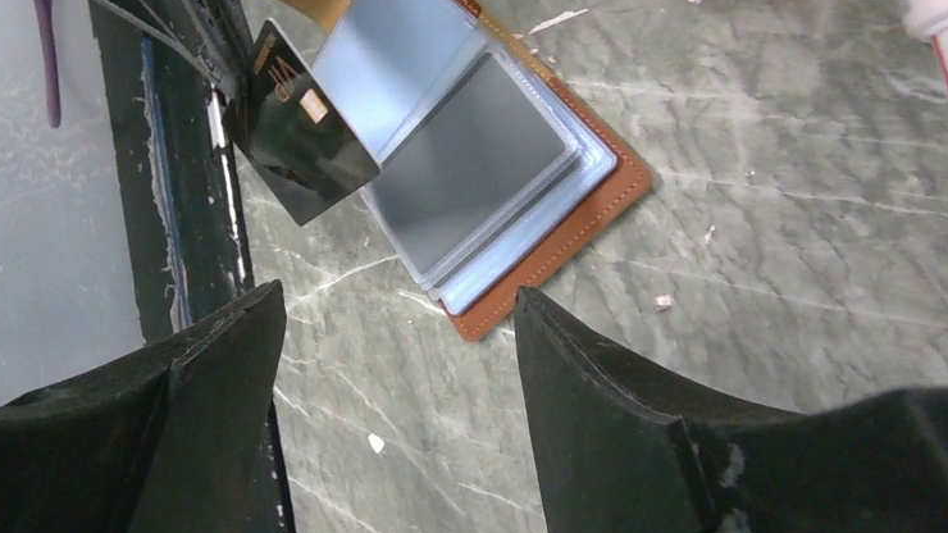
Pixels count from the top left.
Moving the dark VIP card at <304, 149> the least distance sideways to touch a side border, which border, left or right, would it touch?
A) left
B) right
A)

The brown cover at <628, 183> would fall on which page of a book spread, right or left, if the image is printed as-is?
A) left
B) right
B)

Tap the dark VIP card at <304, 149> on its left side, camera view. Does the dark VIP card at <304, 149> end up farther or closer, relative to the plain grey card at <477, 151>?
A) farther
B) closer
B)

